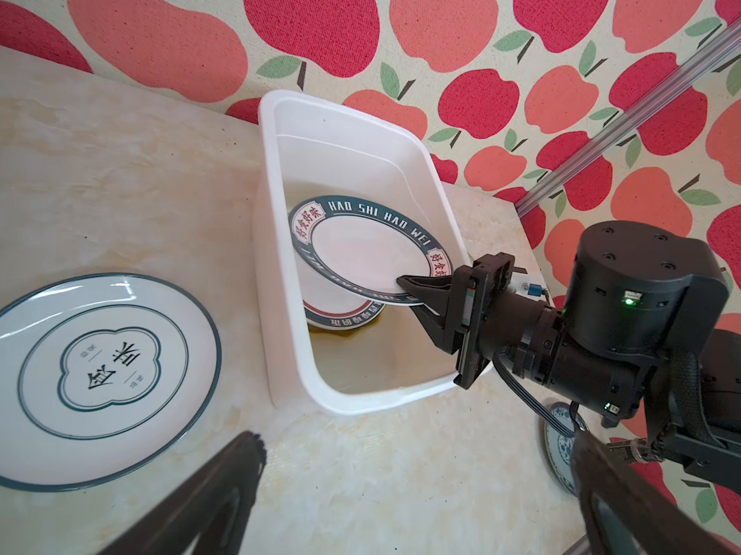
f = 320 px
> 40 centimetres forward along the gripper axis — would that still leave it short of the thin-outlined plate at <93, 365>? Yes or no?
no
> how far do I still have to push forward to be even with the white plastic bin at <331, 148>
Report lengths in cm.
39.5 centimetres
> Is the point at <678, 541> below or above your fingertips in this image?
below
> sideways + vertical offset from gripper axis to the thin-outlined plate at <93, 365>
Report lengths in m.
0.301 metres left; 0.129 metres down
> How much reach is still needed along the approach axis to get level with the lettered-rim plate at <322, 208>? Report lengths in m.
0.271 metres
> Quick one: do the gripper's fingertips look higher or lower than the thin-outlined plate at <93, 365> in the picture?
lower
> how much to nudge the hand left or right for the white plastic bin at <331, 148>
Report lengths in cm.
10.7 centimetres left
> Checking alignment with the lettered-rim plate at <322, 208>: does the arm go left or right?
left
